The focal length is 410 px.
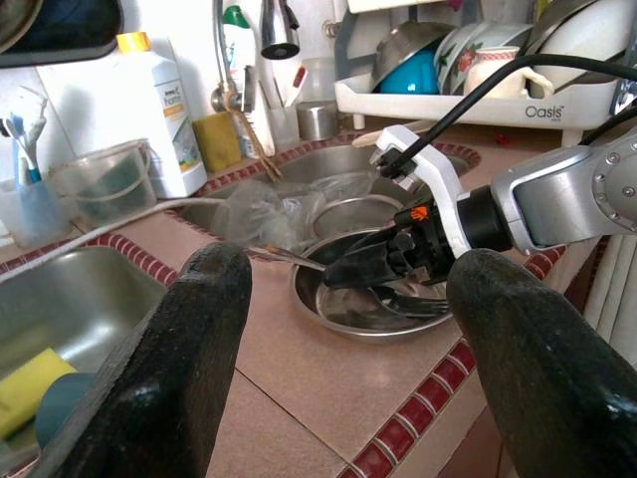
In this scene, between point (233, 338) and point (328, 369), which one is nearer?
point (233, 338)

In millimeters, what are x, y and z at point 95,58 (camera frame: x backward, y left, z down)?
(-547, 312, -244)

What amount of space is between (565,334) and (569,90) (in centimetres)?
56.1

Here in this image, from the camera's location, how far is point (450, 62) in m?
0.693

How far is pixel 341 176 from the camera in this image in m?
0.769

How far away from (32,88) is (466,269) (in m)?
0.614

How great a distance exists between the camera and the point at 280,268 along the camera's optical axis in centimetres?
38.4

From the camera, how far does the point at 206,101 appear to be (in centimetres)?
68.5

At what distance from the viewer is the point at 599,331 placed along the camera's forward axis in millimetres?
651

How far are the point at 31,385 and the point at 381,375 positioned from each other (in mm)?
451

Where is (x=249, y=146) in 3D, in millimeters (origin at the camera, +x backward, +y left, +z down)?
(-719, 131, -160)

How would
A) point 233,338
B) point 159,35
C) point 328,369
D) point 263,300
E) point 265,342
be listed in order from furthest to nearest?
point 159,35 → point 263,300 → point 265,342 → point 328,369 → point 233,338

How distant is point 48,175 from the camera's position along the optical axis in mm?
502

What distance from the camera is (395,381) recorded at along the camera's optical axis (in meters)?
0.251

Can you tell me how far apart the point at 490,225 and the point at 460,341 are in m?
0.081

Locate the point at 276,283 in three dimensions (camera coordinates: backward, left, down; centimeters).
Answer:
(-36.3, 4.2, 4.2)

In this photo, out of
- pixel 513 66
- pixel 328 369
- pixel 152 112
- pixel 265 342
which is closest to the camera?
pixel 513 66

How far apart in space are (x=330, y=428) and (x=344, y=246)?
0.173 meters

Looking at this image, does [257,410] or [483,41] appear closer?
[257,410]

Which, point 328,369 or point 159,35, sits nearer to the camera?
point 328,369

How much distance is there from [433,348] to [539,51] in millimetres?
531

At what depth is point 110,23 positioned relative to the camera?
52.2 cm

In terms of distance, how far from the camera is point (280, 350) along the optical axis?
290 millimetres
